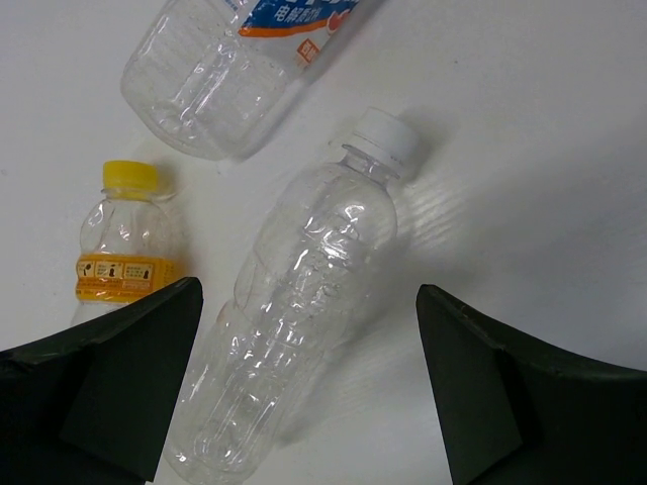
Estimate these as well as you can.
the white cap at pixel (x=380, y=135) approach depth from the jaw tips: 7 cm
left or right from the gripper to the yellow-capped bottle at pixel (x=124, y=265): left
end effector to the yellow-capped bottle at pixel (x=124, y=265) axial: 5 cm
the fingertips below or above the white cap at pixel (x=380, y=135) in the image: below
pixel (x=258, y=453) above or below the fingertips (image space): below
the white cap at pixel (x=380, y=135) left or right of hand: right
